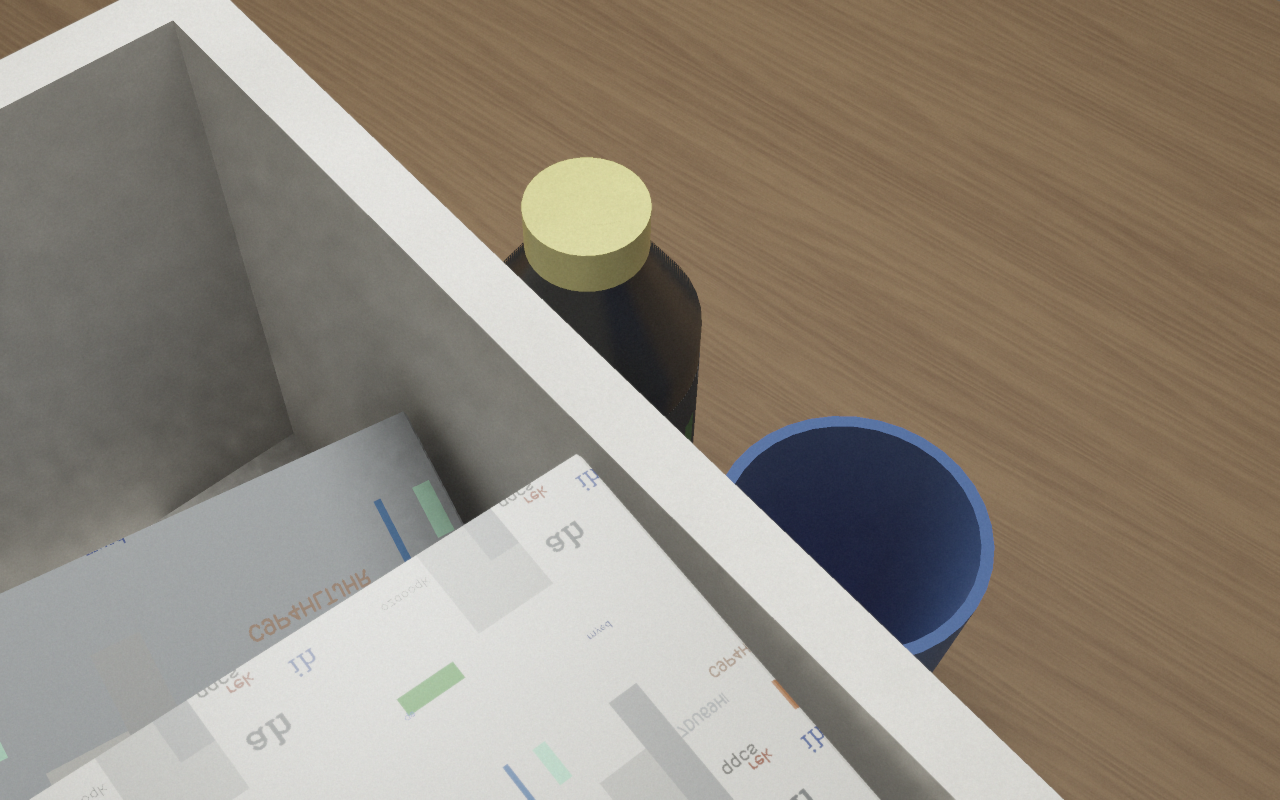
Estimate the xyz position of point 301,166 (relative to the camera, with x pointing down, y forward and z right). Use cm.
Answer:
(-5.0, 34.7, -7.2)

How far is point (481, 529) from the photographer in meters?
0.282

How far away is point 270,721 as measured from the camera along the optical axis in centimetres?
25.7

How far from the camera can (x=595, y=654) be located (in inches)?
10.74

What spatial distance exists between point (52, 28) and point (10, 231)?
0.264 m

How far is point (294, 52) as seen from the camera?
1.958 feet

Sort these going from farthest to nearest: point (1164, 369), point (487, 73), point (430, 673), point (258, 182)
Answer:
point (487, 73)
point (1164, 369)
point (258, 182)
point (430, 673)

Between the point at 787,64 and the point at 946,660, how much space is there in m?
0.242

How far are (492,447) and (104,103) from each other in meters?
0.117

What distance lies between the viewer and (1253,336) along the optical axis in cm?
52.9

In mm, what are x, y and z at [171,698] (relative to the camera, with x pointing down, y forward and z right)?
(60, 329, -95)

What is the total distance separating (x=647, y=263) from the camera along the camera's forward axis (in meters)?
0.387

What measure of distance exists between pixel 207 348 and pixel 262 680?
0.202m

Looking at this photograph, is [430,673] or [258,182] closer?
[430,673]

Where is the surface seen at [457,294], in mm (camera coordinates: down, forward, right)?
(-21, 318, -36)

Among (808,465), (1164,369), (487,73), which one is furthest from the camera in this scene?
(487,73)

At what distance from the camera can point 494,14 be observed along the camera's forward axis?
61.0 centimetres

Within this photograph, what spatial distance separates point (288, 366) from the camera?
45.6cm

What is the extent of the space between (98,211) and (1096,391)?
0.306m

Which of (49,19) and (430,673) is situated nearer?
(430,673)

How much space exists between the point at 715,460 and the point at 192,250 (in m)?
0.171

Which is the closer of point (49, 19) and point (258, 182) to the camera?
point (258, 182)

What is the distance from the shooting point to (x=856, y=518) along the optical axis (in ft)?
1.382
